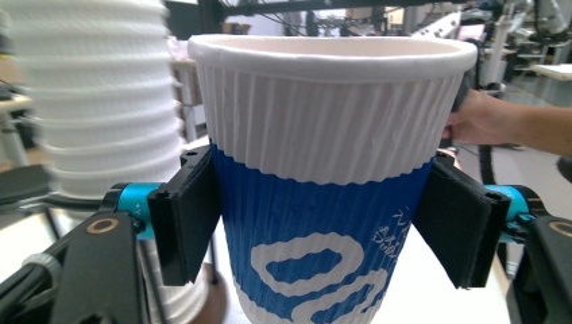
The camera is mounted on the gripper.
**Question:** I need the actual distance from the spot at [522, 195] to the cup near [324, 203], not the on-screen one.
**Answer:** About 5.8 centimetres.

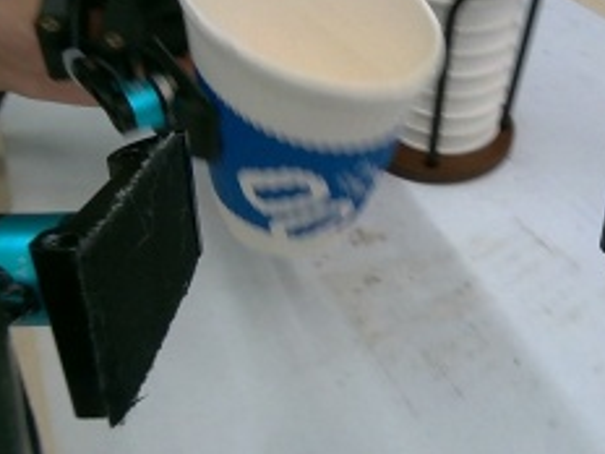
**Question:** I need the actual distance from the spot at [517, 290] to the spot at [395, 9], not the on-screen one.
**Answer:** About 16.9 centimetres.

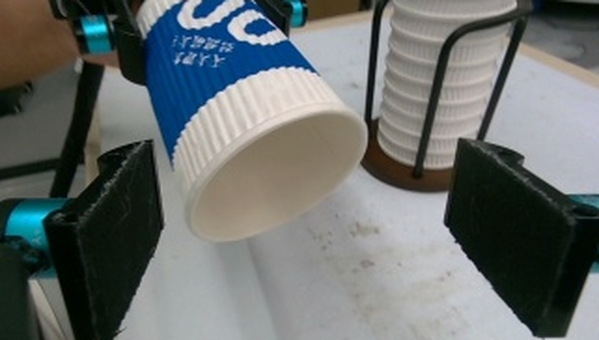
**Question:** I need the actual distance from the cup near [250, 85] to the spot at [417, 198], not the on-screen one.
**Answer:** About 22.4 centimetres.

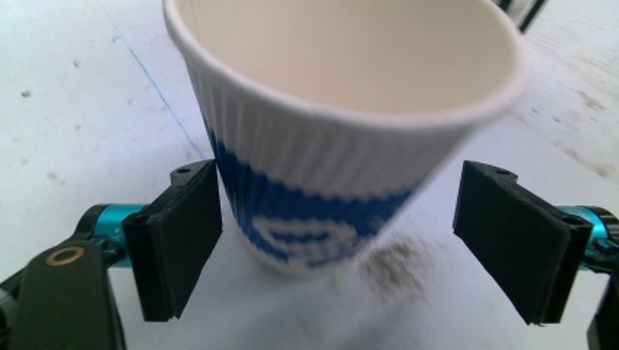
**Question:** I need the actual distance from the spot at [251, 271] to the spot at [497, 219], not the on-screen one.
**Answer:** About 8.7 centimetres.

